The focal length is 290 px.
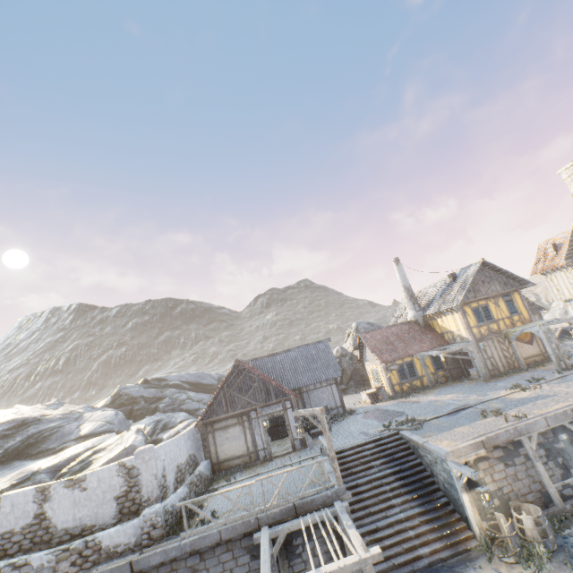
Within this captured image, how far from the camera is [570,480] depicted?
11.8 metres

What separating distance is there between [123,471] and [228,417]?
6.19 metres

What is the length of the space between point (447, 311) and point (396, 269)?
22.5ft

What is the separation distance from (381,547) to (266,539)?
509 centimetres

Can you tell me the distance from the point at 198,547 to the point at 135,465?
13.2ft

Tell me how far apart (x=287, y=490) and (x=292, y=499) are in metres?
1.35

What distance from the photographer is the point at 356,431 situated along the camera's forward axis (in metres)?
17.8

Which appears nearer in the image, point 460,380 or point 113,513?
point 113,513

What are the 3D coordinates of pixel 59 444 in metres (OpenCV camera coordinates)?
(-16.23, 11.30, 20.48)

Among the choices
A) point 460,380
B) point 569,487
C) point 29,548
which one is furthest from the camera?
point 460,380

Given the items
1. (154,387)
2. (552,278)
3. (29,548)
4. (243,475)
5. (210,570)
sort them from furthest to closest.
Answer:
(154,387) → (552,278) → (243,475) → (29,548) → (210,570)

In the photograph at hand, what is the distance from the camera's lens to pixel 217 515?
462 inches

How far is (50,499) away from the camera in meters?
11.5

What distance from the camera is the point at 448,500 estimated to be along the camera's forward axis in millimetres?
12375

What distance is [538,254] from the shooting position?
95.6ft

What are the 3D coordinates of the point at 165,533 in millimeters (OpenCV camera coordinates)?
(-4621, 9396, 10914)

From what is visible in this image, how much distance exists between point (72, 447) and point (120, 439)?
510 cm

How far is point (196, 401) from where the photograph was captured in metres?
31.8

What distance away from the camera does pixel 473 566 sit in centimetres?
1018

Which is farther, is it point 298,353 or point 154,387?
point 154,387

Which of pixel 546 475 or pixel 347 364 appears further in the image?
pixel 347 364

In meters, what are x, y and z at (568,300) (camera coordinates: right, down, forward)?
(26.40, 1.30, 26.78)

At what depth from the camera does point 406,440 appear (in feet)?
49.7
